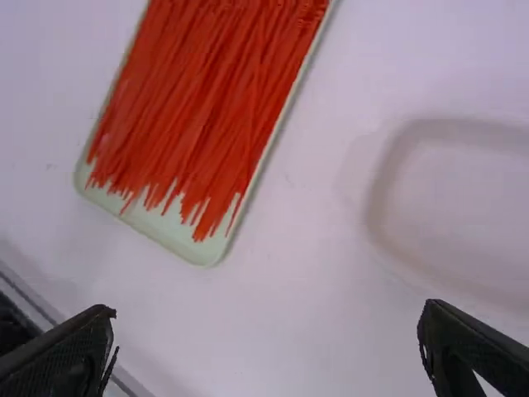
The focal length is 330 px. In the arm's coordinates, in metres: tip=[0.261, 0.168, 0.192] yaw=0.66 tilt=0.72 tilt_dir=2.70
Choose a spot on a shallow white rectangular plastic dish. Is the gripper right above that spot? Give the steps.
Shallow white rectangular plastic dish: pixel (166, 229)
Where the gripper would land: (358, 279)
Error right in the image ≈ -0.219 m
Error up in the image ≈ 0.056 m
Image right, in the arm's axes = (cos(yaw), sin(yaw)) = (cos(0.66), sin(0.66)) = (0.790, 0.613)
Image up, in the arm's axes = (-sin(yaw), cos(yaw)) = (-0.613, 0.790)
Move = error right × image right + error up × image up = -0.219 × (0.790, 0.613) + 0.056 × (-0.613, 0.790) = (-0.207, -0.090) m
Target = tip + move = (0.261, 0.168) + (-0.207, -0.090) = (0.054, 0.078) m
Length of the move = √((-0.207)² + (-0.090)²) = 0.226 m
Lined up (within 0.02 m)? 0.226 ≥ 0.02, so no
